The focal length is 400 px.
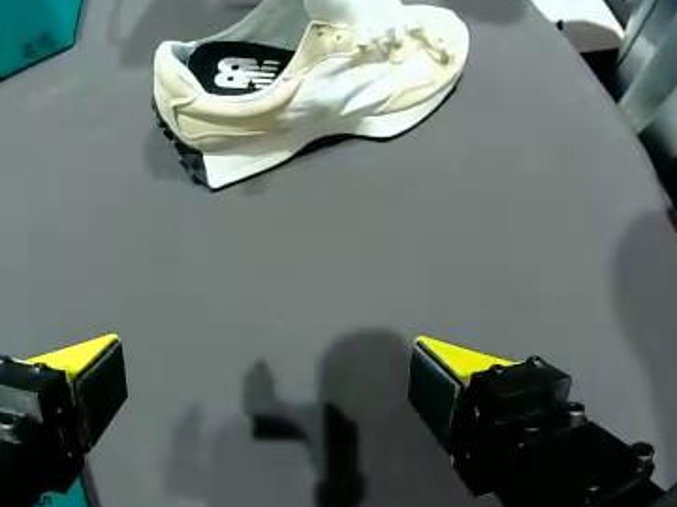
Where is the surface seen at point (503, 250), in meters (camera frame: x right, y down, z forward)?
(0.135, 0.001, 0.306)

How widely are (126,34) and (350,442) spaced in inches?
19.37

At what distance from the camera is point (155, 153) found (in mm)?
326

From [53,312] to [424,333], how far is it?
0.990ft

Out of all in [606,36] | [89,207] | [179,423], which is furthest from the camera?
[606,36]

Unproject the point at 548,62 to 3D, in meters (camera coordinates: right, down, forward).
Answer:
(0.253, -0.208, 0.378)

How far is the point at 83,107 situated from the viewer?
1.122ft

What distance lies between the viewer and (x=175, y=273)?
292 millimetres

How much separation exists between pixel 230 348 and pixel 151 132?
0.215m

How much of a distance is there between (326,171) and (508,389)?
26.8 cm

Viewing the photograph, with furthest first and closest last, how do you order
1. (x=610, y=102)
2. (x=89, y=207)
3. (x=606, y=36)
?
1. (x=606, y=36)
2. (x=610, y=102)
3. (x=89, y=207)

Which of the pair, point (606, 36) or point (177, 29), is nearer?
point (177, 29)

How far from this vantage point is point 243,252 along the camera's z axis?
300 millimetres

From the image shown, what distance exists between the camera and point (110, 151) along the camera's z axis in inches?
12.81

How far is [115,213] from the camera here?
306 millimetres

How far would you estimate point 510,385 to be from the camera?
0.080m

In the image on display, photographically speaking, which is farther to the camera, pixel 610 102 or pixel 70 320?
pixel 610 102

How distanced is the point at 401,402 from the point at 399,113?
0.748 ft

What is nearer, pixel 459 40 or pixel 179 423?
pixel 179 423

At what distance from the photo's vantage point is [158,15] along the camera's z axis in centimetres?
38.9

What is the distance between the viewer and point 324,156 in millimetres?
329

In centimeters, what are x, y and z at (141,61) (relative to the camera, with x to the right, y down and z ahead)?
(-21.5, -21.1, 36.3)

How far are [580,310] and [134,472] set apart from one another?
0.374m
